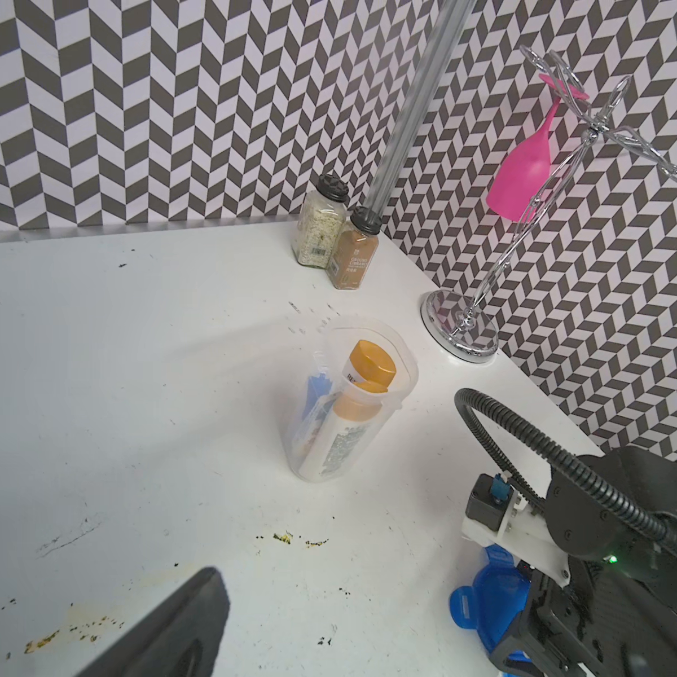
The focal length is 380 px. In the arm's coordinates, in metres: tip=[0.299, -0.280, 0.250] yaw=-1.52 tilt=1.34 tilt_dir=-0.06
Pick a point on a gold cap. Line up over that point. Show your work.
Gold cap: pixel (370, 364)
Where the gripper would land: below the image
Gap right in the image ~ 0.029 m
Gap up in the image ~ 0.191 m
Image right, in the arm's axes = (cos(yaw), sin(yaw)) = (cos(-1.52), sin(-1.52)) = (0.051, -0.999)
Image up, in the arm's axes = (-sin(yaw), cos(yaw)) = (0.999, 0.051)
Move = gap right * image right + gap up * image up = 0.029 * (0.051, -0.999) + 0.191 * (0.999, 0.051) = (0.192, -0.019) m
New position = tip + move = (0.299, -0.280) + (0.192, -0.019) = (0.491, -0.299) m
Distance to move = sqrt(0.192**2 + (-0.019)**2) = 0.193 m
Lined up to begin with (within 0.02 m)? 0.193 >= 0.02, so no
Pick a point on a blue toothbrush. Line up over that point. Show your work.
Blue toothbrush: pixel (316, 394)
Where the gripper would land: below the image
Gap right in the image ~ -0.004 m
Gap up in the image ~ 0.172 m
Image right, in the arm's axes = (cos(yaw), sin(yaw)) = (cos(-1.52), sin(-1.52)) = (0.051, -0.999)
Image up, in the arm's axes = (-sin(yaw), cos(yaw)) = (0.999, 0.051)
Move = gap right * image right + gap up * image up = -0.004 * (0.051, -0.999) + 0.172 * (0.999, 0.051) = (0.172, 0.013) m
New position = tip + move = (0.299, -0.280) + (0.172, 0.013) = (0.471, -0.267) m
Distance to move = sqrt(0.172**2 + 0.013**2) = 0.172 m
Lined up to begin with (within 0.02 m)? 0.172 >= 0.02, so no
